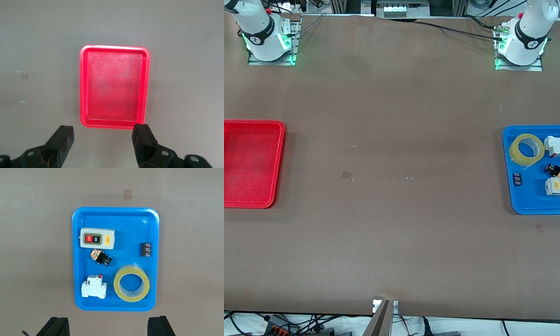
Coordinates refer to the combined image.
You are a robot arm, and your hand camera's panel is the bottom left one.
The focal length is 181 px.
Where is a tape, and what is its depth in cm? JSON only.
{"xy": [117, 284], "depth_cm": 55.4}
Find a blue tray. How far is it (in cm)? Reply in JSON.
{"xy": [128, 233], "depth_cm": 57.2}
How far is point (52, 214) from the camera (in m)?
0.565
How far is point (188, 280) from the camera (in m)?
0.601
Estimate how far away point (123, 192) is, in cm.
55.0
